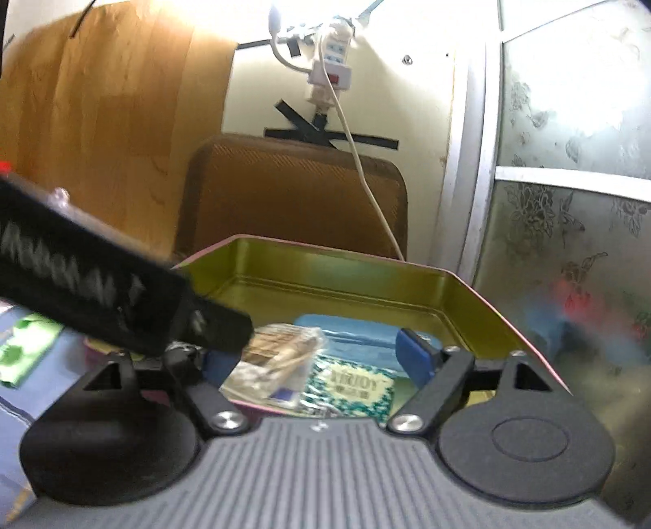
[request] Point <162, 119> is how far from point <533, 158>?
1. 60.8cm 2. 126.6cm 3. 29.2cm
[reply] 1. 60.8cm
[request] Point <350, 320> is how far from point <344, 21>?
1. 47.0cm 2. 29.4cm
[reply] 1. 47.0cm
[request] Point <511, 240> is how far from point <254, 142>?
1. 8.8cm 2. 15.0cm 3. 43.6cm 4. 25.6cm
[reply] 3. 43.6cm
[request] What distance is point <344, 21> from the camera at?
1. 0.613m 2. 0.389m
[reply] 2. 0.389m
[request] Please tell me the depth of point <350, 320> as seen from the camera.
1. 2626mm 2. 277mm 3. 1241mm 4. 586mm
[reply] 2. 277mm
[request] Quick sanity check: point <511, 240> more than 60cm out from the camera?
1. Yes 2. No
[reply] 2. No
